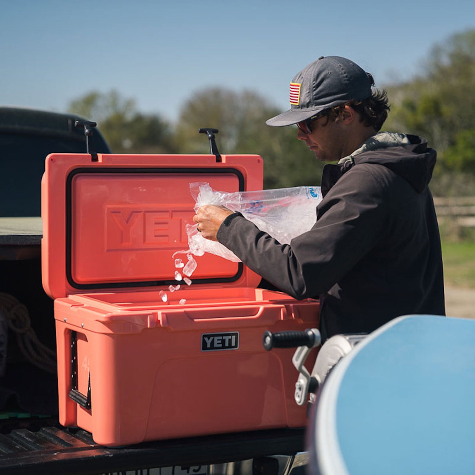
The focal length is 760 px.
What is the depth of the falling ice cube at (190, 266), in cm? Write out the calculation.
Edges: (192, 254), (186, 276)
Actual size ~ 8.8 cm
Size in pixels = sqrt((192 - 186)**2 + (276 - 254)**2) = 23 px
Distance from the camera = focal length * actual size / size in pixels = 760 * 8.8 / 23 = 290.8 cm
